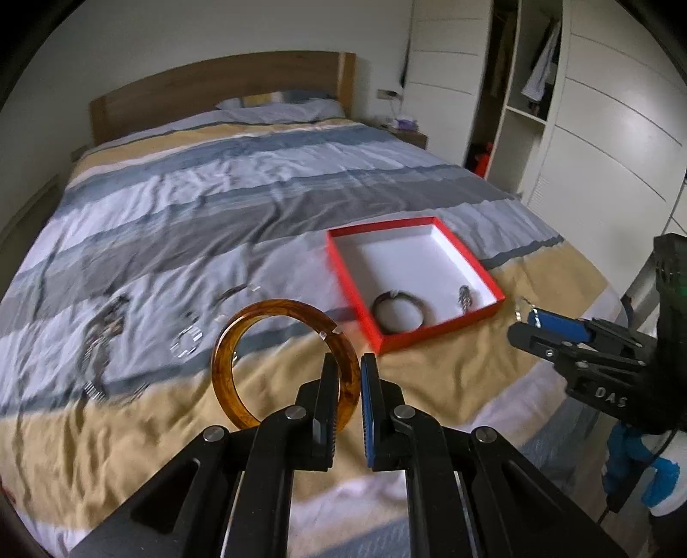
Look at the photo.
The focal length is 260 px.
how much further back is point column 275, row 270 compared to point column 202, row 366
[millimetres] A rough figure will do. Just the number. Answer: 123
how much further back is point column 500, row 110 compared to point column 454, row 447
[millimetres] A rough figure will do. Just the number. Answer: 1172
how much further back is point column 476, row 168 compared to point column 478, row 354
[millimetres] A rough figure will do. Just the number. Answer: 1223
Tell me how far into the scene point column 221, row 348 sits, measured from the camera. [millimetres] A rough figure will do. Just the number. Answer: 121
